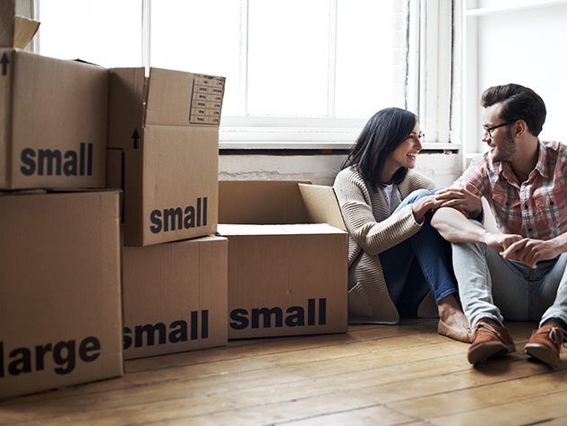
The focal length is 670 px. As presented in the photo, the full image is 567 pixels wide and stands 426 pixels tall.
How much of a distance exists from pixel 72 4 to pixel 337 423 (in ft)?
5.57

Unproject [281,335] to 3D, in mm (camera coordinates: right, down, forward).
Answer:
(-5, 383, 2100)

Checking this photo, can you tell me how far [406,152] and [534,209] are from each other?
512 millimetres

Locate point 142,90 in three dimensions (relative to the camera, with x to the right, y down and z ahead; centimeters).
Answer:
(-36, -32, 174)

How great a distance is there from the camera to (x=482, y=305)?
1.92 meters

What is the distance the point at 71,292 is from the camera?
1.58 metres

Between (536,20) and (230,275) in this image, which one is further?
(536,20)

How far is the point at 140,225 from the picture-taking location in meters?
1.77

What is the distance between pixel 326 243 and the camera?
2.09m

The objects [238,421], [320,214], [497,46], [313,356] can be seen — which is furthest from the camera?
[497,46]

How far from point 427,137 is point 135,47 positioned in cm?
134

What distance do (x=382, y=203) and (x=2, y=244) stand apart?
1.39 metres

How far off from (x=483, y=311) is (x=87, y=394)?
1084mm

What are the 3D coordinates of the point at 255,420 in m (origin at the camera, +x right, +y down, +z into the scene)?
(-0.06, 0.43, 1.41)

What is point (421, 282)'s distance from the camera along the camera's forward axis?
7.75ft

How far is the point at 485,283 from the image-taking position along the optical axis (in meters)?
2.00

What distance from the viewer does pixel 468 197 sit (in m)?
2.19

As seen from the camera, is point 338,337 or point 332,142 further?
point 332,142

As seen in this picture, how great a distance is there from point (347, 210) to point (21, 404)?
123 cm

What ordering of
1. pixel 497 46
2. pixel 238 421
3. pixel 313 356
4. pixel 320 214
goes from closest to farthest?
1. pixel 238 421
2. pixel 313 356
3. pixel 320 214
4. pixel 497 46

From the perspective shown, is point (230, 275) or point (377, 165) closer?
point (230, 275)

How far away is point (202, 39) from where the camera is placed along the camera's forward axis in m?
2.54

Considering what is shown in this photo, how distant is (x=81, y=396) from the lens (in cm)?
154
